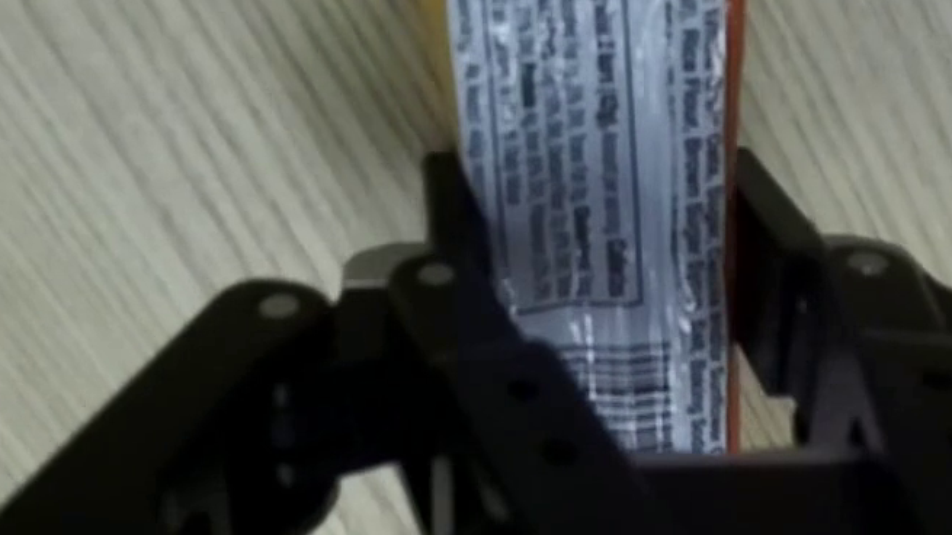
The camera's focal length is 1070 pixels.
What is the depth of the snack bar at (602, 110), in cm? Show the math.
Real span ≈ 4.1 cm
Endpoints: (442, 104), (737, 116)
Apparent span = sqrt((737 - 442)^2 + (116 - 104)^2) = 295 px
Depth = focal length * real span / apparent span = 1070 * 4.1 / 295 = 14.9 cm
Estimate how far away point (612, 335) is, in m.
0.15
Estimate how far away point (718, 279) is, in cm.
15.1
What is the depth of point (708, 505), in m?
0.09
